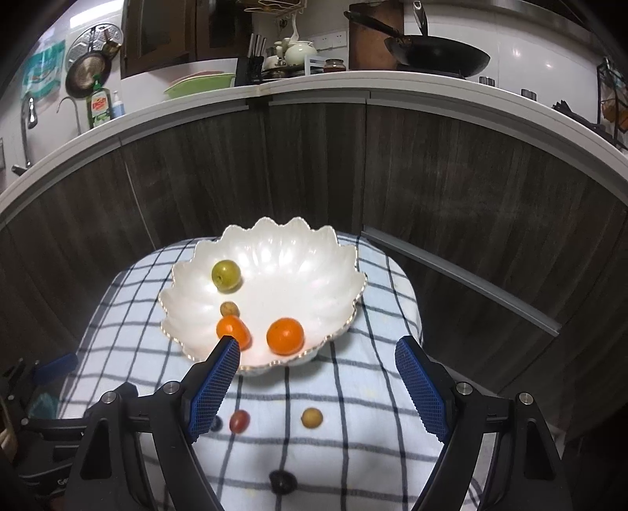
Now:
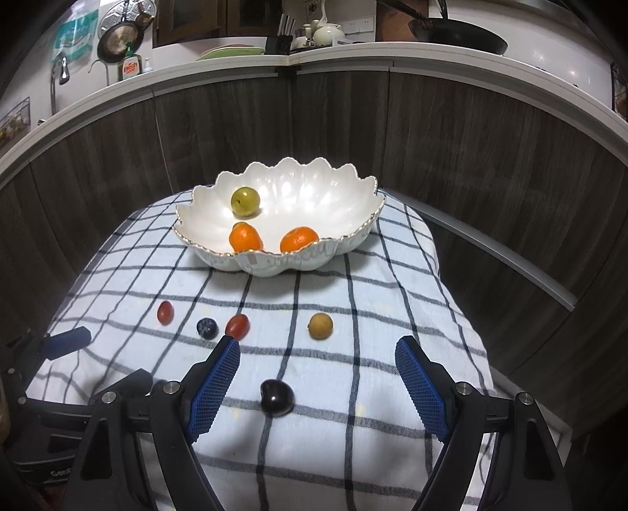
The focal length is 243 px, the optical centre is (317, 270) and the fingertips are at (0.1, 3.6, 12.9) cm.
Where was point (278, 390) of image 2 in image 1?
[284, 478]
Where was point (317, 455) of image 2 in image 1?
out of view
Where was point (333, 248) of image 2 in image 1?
[318, 347]
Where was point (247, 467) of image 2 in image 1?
out of view
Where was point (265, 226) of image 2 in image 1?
[248, 303]
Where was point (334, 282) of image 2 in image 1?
[321, 367]
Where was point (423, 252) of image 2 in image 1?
[406, 321]
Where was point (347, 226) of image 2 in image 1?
[328, 301]
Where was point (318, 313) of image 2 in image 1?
[309, 408]
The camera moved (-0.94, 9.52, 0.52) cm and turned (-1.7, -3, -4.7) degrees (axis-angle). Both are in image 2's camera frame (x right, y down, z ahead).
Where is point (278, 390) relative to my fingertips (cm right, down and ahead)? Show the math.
Match in image 1: (284, 478)
Lens distortion: too large to triangulate
Estimated depth ≈ 15.8 cm
Right of the camera ≈ -2.8 cm
Down from the camera ≈ 8.6 cm
Offset = (right, down, depth) - fingertips = (-2.8, 8.6, 15.8) - (0.1, 3.6, 12.9) = (-2.9, 5.0, 2.9) cm
Would closing now pinch that exact spot? no
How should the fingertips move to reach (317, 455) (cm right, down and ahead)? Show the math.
Match in image 1: out of view, so can't triangulate
Estimated depth ≈ 13.6 cm
Right of the camera ≈ 0.0 cm
Down from the camera ≈ 13.1 cm
Offset = (right, down, depth) - fingertips = (0.0, 13.1, 13.6) - (0.1, 3.6, 12.9) = (-0.1, 9.5, 0.7) cm
Would closing now pinch that exact spot? no
